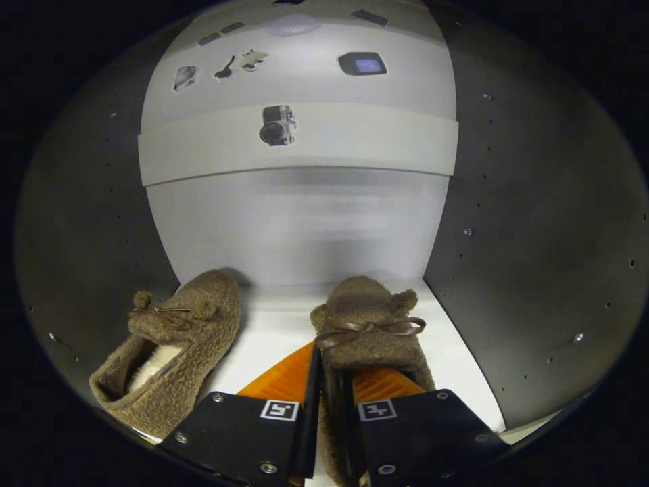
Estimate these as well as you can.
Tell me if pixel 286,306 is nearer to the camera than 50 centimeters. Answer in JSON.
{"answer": true}
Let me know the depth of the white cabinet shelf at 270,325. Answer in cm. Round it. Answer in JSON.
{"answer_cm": 23}
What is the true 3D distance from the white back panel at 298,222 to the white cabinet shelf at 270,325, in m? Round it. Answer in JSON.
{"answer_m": 0.13}
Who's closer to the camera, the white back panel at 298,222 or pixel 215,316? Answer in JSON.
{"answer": "pixel 215,316"}
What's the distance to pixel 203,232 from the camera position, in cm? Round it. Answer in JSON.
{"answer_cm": 23}
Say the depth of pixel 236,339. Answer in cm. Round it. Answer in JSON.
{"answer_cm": 21}
